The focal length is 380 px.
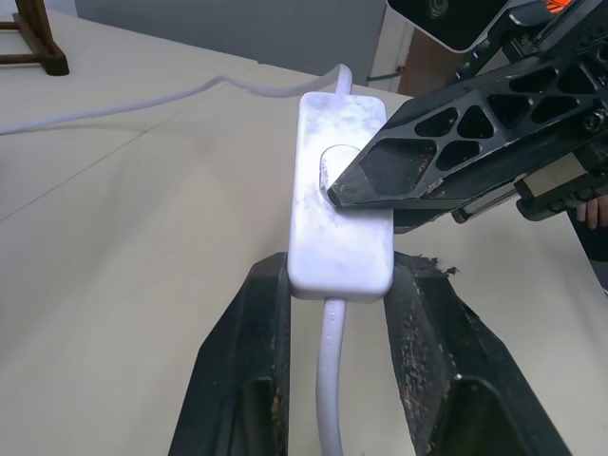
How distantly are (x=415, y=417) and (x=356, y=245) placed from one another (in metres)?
0.04

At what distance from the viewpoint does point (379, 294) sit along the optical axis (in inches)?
3.29

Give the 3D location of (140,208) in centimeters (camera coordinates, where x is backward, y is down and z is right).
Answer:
(-27.0, -1.5, -11.8)

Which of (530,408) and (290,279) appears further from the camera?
(290,279)

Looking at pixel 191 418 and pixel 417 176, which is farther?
pixel 417 176

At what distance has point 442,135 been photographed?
9.4 centimetres

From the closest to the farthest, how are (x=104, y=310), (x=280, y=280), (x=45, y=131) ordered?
(x=280, y=280) → (x=104, y=310) → (x=45, y=131)

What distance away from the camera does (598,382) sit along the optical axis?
214 mm

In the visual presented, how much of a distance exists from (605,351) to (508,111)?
0.742ft

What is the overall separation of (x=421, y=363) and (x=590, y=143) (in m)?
0.07

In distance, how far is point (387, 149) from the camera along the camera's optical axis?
9.1 centimetres

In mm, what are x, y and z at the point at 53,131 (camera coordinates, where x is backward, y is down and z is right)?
(-333, -88, -226)

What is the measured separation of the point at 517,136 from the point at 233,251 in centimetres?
19.4

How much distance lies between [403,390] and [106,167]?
30.0cm

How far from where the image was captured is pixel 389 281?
0.08 m

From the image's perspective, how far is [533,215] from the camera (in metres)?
0.12

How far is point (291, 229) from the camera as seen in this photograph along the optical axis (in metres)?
0.09

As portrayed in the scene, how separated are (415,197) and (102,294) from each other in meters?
0.19

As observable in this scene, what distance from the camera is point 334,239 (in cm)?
8.6

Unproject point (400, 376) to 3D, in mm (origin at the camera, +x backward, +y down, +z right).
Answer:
(-77, 30, 20)

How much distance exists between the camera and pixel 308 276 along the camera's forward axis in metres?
0.08

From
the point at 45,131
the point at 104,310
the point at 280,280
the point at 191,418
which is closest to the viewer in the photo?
the point at 191,418

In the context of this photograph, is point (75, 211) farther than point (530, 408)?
Yes
